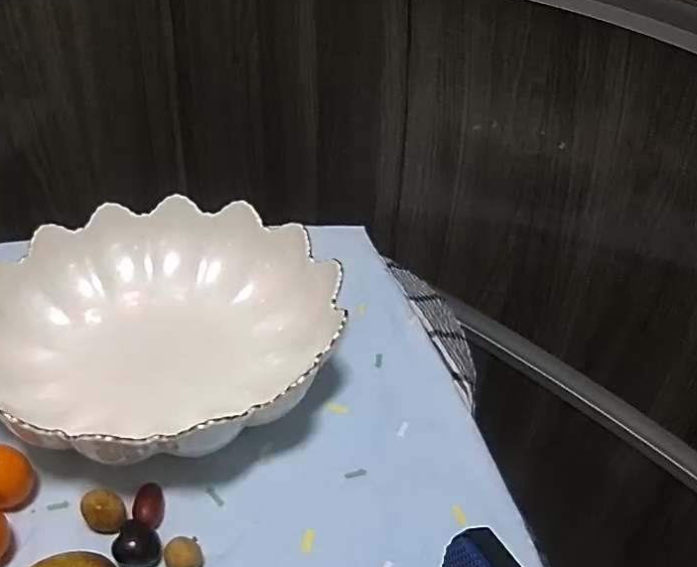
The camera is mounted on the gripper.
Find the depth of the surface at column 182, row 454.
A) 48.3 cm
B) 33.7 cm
B
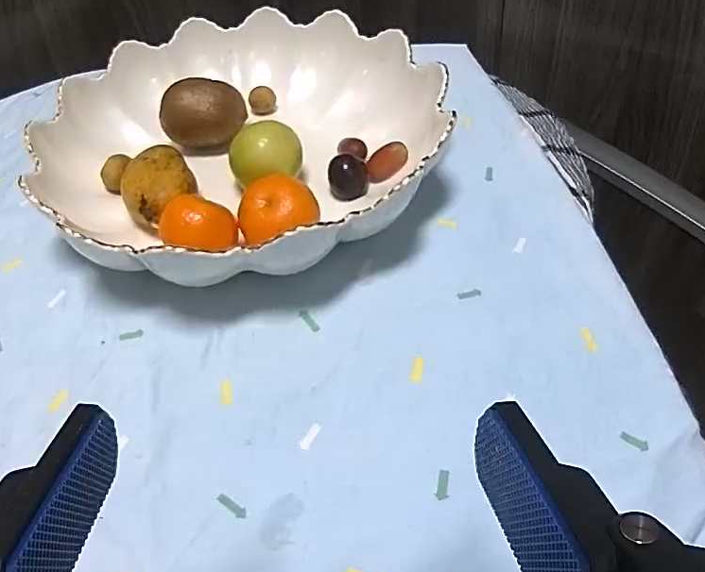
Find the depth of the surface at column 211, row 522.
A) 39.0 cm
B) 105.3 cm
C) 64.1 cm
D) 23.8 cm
D
